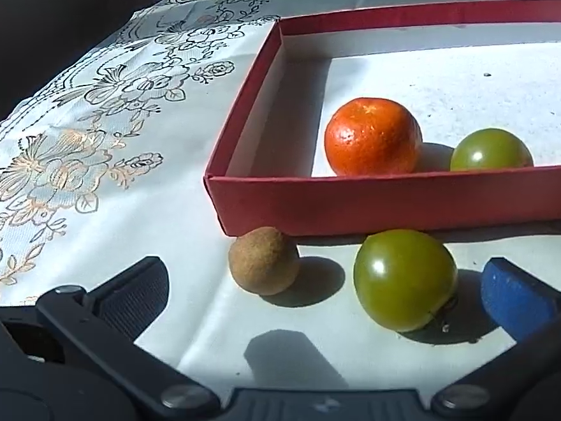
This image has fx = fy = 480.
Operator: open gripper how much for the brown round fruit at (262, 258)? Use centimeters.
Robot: Around 2.6 cm across.
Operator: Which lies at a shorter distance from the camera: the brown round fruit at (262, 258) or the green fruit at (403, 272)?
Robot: The green fruit, by the look of it.
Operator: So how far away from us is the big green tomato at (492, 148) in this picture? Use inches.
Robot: 7.1 in.
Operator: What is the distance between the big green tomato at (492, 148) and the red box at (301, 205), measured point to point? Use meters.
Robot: About 0.079 m apart.
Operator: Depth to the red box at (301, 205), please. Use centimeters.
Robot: Roughly 18.5 cm from the viewpoint.
